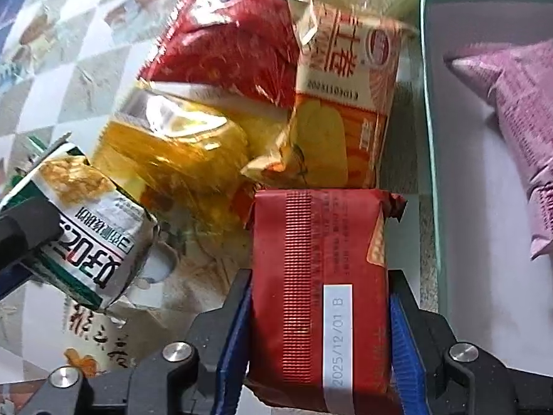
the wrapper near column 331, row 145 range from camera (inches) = 6.0
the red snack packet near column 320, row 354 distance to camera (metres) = 0.097
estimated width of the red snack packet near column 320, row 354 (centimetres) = 3.9
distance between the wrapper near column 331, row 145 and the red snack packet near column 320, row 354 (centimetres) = 8.2
